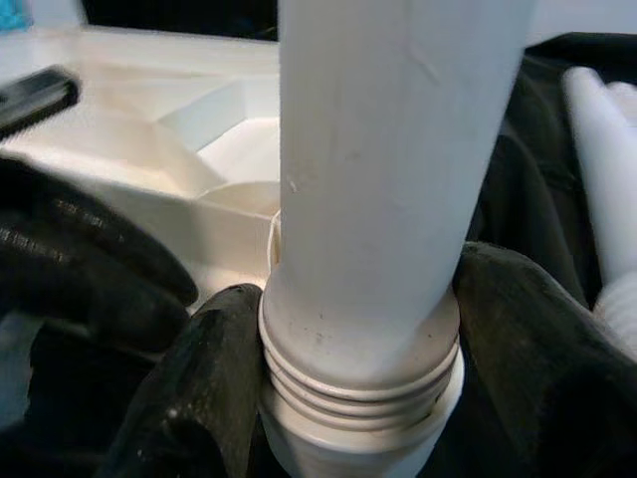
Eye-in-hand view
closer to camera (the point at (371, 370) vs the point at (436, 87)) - The point at (436, 87).
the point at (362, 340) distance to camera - 2.8 inches.
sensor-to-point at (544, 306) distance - 2.5 inches.
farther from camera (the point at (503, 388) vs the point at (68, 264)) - The point at (68, 264).
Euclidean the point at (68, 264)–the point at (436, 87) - 3.7 inches.
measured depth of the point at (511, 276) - 2.8 inches.
